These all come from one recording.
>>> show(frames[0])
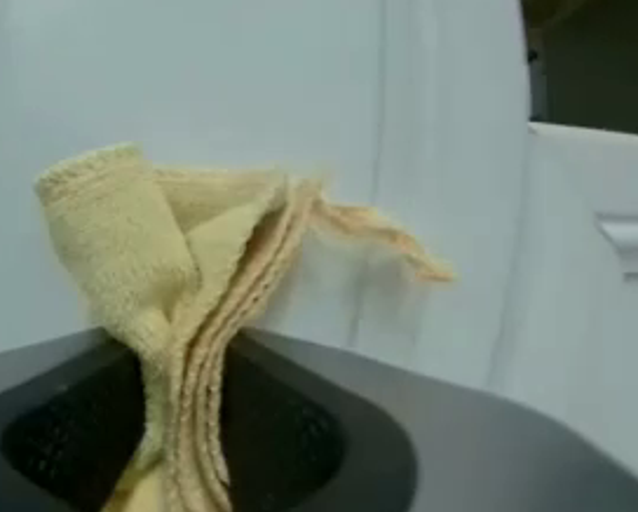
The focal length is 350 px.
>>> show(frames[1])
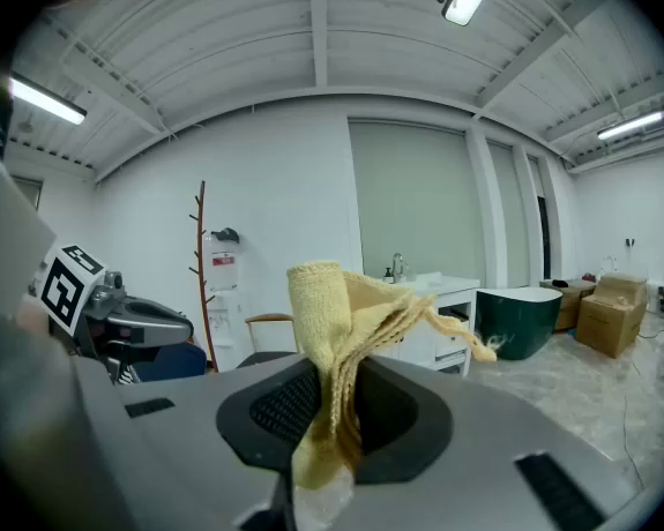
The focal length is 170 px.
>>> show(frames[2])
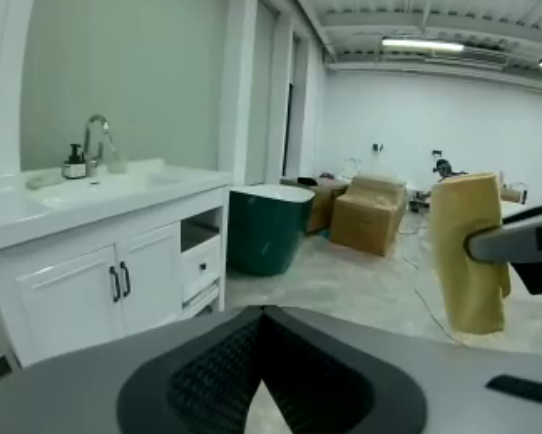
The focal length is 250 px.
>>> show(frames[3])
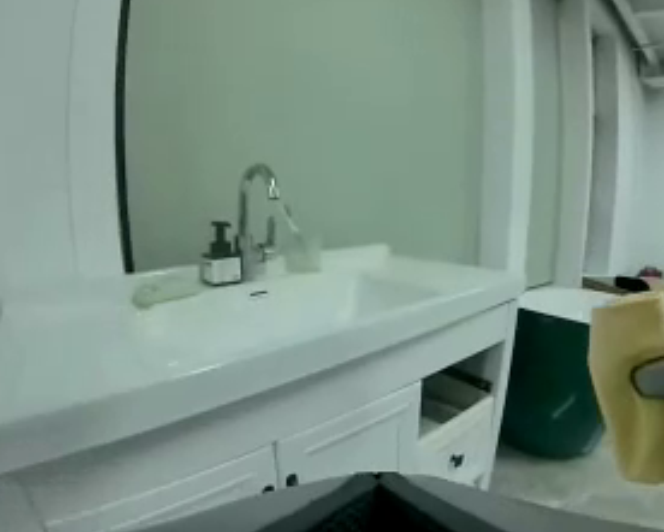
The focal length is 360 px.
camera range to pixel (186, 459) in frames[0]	10 cm
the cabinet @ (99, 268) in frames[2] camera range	64 cm
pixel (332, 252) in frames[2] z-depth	240 cm
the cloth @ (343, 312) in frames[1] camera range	10 cm
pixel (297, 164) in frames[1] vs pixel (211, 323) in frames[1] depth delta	29 cm
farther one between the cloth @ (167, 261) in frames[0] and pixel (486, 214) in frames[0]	Pixel (486, 214) in frames[0]
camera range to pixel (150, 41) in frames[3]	86 cm
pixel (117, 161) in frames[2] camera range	103 cm
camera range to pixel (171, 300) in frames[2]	98 cm
